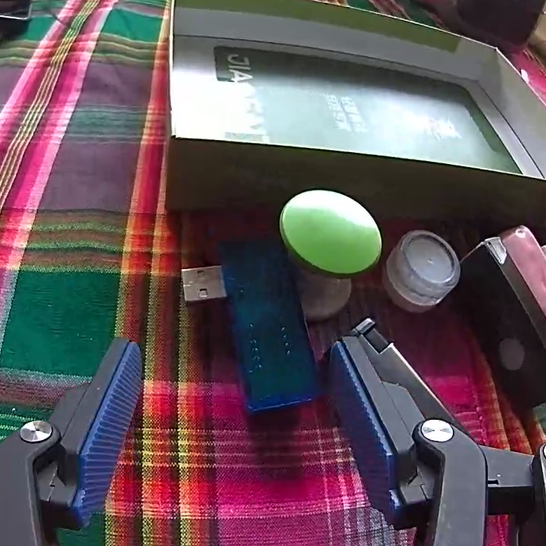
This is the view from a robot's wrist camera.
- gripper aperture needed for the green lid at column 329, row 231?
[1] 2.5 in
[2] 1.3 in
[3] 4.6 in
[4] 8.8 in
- [2]
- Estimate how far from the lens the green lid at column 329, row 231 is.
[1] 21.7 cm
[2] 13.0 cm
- [2]
